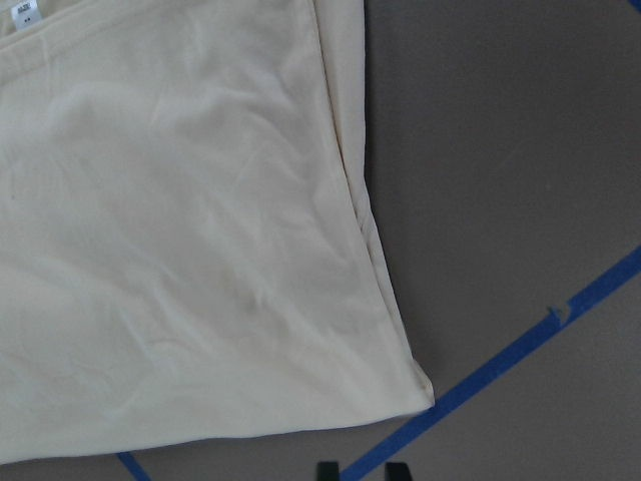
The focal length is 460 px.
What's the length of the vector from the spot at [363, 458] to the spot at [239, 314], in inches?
Roughly 4.2 inches in a straight line.
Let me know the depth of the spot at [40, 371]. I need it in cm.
I'd say 30.9 centimeters.
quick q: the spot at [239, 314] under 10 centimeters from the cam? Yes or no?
No.
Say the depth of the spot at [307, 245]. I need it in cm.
Somewhere near 25.3 centimeters.
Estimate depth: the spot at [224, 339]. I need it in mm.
About 271 millimeters.
